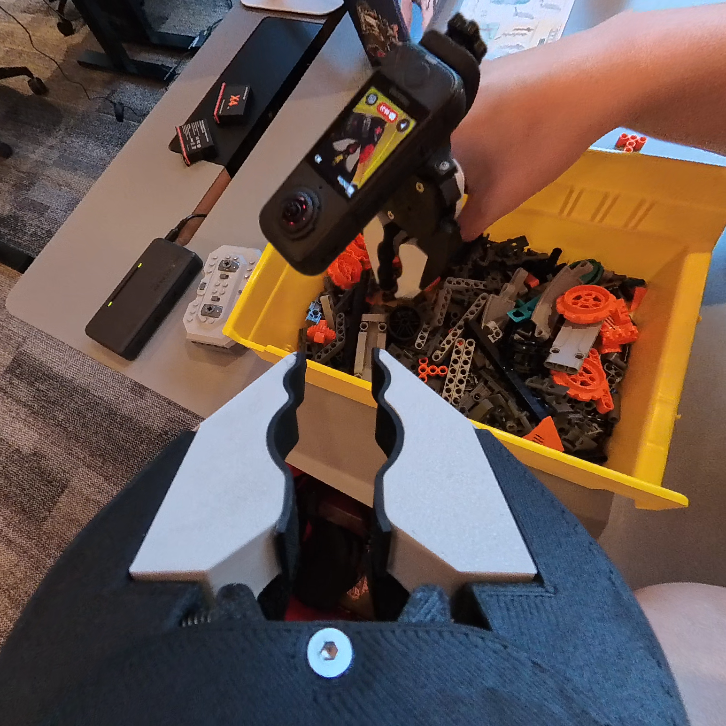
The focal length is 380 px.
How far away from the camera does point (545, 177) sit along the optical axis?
0.796 ft

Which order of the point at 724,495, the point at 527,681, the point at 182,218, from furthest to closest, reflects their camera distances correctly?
the point at 182,218 → the point at 724,495 → the point at 527,681

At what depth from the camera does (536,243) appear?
351 mm

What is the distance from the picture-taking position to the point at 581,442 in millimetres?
287

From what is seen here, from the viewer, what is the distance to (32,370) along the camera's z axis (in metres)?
1.238

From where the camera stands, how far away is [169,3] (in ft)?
6.400

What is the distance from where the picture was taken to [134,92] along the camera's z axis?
173.1cm

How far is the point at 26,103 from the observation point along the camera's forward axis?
1805mm

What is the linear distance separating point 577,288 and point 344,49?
438 mm

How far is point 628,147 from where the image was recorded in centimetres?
39.8

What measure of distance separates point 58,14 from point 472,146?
2.805m

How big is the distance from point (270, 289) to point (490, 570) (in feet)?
0.858

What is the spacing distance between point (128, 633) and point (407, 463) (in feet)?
0.190

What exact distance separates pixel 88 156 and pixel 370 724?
216.2cm

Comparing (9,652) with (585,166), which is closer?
(9,652)

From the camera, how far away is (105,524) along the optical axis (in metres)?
0.067

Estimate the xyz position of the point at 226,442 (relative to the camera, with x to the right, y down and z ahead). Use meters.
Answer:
(-0.033, 0.020, 0.088)

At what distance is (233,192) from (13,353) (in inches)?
54.47

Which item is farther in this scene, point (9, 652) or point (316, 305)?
point (316, 305)

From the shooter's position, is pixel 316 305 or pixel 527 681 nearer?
pixel 527 681

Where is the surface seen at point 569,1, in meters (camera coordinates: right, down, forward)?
(0.237, -0.416, 0.489)

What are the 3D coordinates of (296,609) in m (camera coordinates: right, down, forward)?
(-0.135, 0.491, 0.705)

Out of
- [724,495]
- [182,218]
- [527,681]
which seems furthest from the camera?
[182,218]
